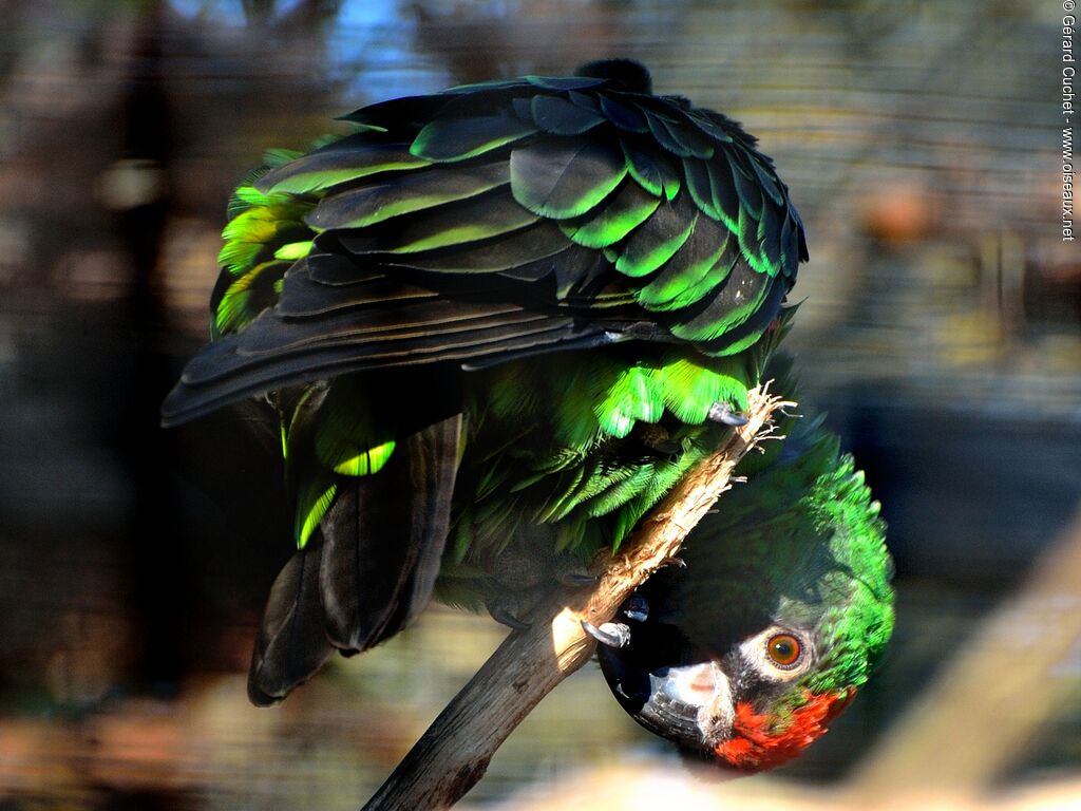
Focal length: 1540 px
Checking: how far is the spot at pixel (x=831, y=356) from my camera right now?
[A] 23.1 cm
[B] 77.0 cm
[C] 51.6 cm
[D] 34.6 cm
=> C
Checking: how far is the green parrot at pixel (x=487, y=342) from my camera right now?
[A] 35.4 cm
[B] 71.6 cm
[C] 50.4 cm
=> A
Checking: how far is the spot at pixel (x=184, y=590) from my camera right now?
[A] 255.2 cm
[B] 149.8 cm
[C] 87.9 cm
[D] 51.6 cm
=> D
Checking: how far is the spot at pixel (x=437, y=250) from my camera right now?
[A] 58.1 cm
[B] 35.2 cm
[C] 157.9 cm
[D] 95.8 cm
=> B
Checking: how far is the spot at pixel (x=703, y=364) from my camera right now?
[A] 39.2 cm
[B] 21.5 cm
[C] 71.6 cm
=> A
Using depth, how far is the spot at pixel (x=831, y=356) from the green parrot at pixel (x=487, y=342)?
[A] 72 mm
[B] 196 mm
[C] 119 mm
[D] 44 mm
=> B
